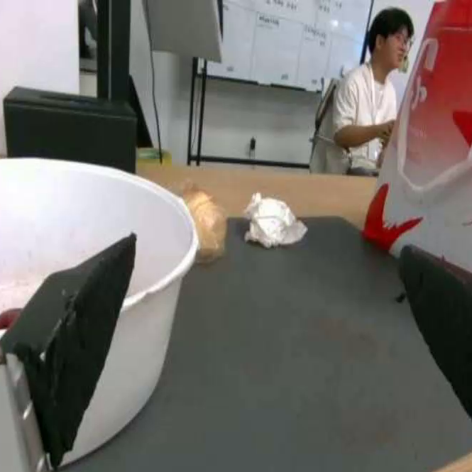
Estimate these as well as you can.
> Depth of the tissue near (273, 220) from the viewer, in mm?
About 504 millimetres.
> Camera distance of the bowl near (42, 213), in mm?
322 millimetres.
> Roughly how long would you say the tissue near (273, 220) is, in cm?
It measures roughly 9.2 centimetres.
